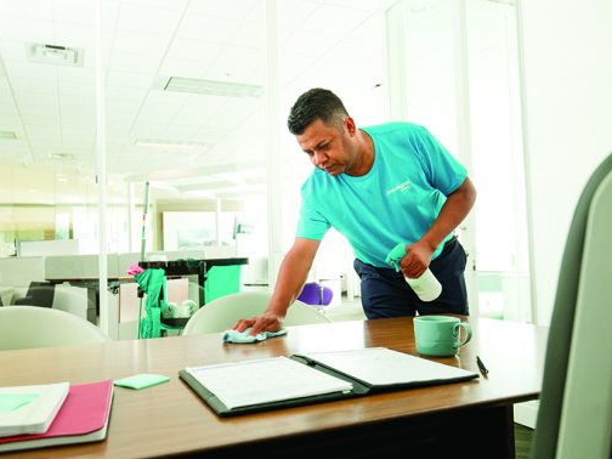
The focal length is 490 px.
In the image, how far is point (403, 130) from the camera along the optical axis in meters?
1.96

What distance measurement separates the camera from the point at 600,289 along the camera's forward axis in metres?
0.33

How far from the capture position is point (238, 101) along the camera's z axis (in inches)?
243

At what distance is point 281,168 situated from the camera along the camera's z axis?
398cm

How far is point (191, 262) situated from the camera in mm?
3873

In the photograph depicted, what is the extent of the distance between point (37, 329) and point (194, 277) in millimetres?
2464

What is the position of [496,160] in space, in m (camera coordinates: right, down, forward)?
(1.23, -0.45, 3.30)

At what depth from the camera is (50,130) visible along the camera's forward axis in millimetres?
6705

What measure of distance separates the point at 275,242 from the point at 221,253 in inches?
69.0

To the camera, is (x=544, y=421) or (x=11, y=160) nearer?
(x=544, y=421)

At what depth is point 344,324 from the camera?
161cm

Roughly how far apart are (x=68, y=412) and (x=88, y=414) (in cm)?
4

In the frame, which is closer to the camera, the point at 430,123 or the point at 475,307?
the point at 475,307

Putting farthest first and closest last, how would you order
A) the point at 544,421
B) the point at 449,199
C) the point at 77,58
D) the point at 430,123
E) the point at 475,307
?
1. the point at 77,58
2. the point at 430,123
3. the point at 475,307
4. the point at 449,199
5. the point at 544,421

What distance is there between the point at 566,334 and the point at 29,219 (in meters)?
6.04

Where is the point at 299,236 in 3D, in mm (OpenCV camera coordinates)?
(-27, 25, 1889)

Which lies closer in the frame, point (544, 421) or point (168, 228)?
point (544, 421)

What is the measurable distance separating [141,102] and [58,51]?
1469mm

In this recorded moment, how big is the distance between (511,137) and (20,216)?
16.0 feet

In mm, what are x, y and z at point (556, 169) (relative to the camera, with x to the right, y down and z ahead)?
(1360, -327, 2786)

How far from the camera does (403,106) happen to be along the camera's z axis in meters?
4.11

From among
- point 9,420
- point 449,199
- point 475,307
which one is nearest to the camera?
point 9,420

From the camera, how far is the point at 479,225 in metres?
3.43
